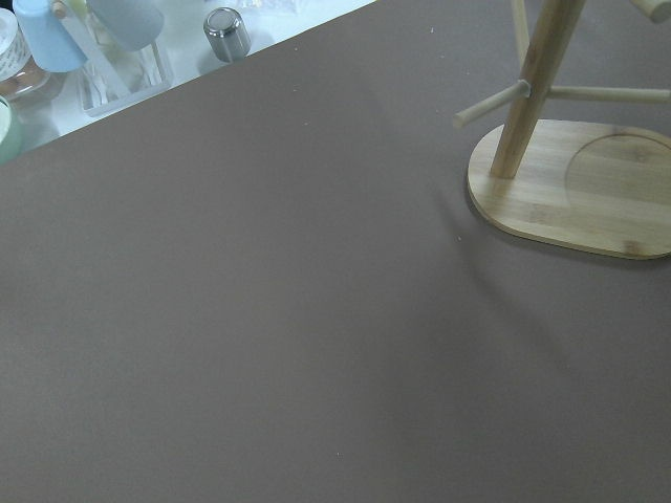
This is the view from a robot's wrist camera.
the depth at the point at (376, 413)? I need it in mm. Format: JSON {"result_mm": 413}
Give me the depth of the point at (367, 467). I need it in mm. Format: JSON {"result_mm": 398}
Looking at this photo, what's the depth of the point at (121, 127)? I need it in mm. Format: JSON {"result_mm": 568}
